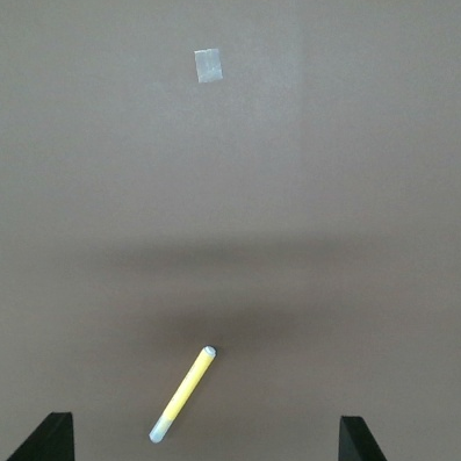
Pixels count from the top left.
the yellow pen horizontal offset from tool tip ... 5.0 centimeters to the left
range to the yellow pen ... 50.6 centimeters
